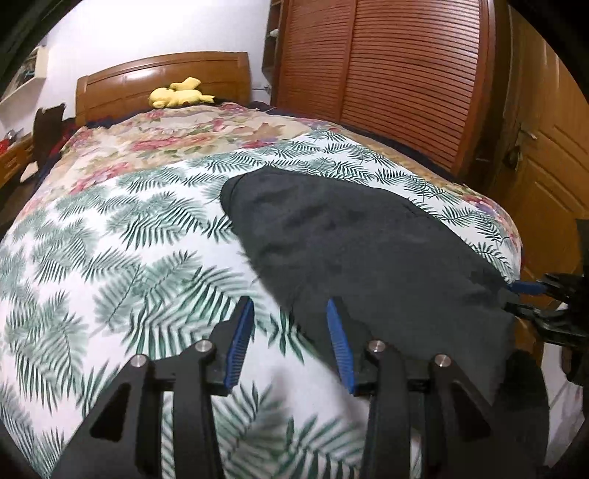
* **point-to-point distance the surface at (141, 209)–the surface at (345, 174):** 461 mm
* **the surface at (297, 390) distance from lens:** 151 mm
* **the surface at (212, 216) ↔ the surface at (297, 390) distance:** 289 mm
